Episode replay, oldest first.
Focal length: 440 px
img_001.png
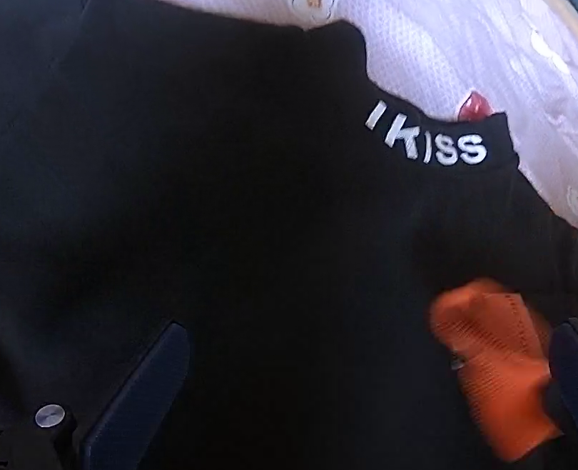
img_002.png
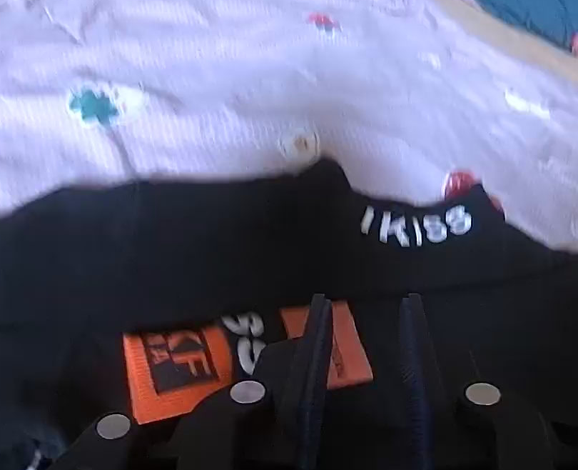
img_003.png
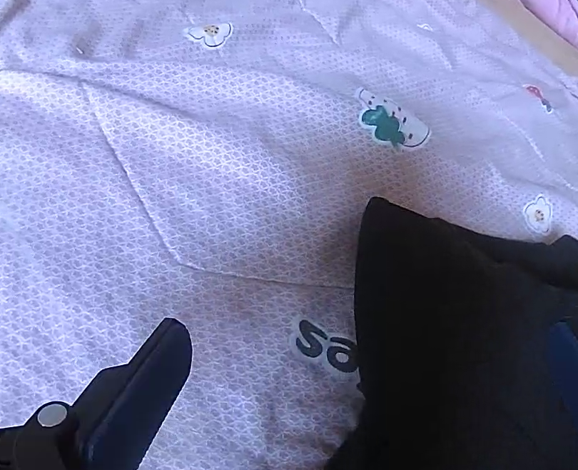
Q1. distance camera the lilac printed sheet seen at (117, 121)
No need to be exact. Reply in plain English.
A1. The camera is 216 millimetres from the lilac printed sheet seen at (117, 121).

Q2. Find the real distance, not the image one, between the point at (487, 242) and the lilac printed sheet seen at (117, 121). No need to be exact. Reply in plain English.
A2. My estimate is 233 millimetres.

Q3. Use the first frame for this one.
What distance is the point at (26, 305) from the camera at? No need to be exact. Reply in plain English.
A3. Around 112 millimetres.

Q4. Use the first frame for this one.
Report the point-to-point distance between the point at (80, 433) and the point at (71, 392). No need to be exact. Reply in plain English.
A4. Around 49 millimetres, point to point.

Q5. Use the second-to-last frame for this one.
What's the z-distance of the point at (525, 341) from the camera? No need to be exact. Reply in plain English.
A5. Close to 257 millimetres.

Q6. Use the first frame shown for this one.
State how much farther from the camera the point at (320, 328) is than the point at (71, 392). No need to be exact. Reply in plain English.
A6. Close to 52 millimetres.

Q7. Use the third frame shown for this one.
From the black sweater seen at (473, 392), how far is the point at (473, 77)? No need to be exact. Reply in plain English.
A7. ~338 millimetres

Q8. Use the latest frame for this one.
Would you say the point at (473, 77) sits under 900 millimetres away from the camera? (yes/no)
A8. yes

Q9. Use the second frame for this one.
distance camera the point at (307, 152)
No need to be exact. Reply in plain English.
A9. 324 millimetres, roughly.

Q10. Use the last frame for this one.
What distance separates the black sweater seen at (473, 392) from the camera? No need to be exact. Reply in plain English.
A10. I'd estimate 173 millimetres.

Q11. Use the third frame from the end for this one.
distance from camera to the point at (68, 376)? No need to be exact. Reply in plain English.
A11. 113 millimetres, roughly.

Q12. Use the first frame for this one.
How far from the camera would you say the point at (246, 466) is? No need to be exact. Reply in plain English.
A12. About 132 millimetres.

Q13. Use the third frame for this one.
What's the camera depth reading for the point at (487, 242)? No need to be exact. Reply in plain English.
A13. Roughly 261 millimetres from the viewpoint.

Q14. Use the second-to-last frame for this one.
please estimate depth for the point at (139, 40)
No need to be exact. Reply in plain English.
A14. Its depth is about 347 millimetres.

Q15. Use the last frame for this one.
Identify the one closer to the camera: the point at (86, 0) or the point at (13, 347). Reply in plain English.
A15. The point at (13, 347) is the nearer one.

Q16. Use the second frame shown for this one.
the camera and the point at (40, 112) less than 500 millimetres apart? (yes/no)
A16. yes

